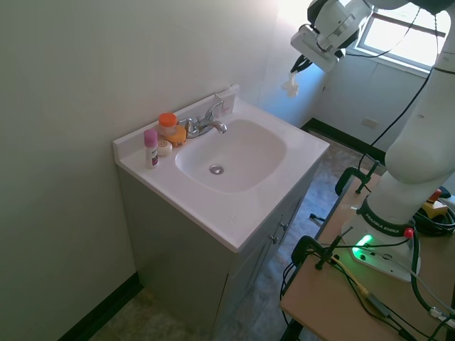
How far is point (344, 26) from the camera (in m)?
0.84
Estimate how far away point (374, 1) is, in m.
0.68
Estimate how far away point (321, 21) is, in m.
0.85
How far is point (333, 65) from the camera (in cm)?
105.0
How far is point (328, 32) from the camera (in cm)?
86.3
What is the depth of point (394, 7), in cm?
66.6
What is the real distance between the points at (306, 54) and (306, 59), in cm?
2.6
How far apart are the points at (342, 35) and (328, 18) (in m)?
0.07
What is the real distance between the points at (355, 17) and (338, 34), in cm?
6.8
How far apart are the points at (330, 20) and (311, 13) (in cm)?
6.2
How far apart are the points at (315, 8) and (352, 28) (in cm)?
12.7
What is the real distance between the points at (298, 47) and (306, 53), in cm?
3.8
